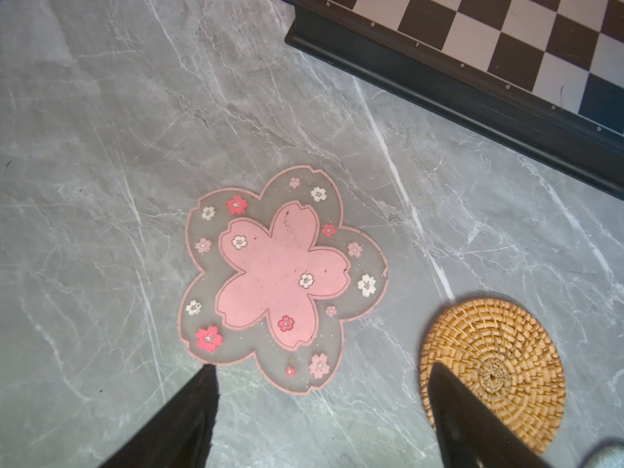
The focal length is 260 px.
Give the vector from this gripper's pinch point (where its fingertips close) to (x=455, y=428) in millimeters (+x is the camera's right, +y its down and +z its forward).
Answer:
(39, 4, -18)

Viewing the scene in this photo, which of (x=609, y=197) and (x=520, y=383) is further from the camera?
(x=609, y=197)

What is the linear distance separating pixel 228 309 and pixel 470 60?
0.24 m

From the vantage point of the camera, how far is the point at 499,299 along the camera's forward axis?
192 millimetres

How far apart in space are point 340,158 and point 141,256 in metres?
0.17

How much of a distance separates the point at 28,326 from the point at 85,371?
5.1 centimetres

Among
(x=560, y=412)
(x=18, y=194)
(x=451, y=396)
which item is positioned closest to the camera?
(x=451, y=396)

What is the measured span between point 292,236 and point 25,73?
0.25 meters

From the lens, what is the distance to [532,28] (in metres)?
0.19

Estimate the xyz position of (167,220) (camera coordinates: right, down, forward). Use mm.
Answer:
(-109, -10, 204)

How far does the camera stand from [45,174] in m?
0.21

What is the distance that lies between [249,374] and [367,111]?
8.36 inches

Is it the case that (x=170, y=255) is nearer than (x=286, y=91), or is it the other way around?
(x=170, y=255)

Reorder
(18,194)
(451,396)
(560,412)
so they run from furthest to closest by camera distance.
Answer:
(18,194)
(560,412)
(451,396)

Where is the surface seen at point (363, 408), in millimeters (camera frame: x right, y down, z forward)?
(37, 115, 185)

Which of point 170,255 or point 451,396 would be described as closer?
point 451,396

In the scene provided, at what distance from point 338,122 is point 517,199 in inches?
6.27

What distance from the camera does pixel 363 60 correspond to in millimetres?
212

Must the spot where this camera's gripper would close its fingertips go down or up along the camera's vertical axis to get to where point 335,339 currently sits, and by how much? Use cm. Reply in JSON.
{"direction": "down", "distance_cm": 2.2}

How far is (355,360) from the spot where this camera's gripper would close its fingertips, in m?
0.10

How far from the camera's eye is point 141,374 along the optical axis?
7.40 inches

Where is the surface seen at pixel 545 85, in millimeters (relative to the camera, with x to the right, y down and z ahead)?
(171, -101, 182)

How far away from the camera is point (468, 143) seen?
0.21 metres

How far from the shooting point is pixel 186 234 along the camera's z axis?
201 millimetres

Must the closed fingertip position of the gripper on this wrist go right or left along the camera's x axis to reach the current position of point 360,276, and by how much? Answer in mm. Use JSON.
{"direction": "right", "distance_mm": 33}

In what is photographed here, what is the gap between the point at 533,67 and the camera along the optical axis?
0.18m

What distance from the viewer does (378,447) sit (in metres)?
0.18
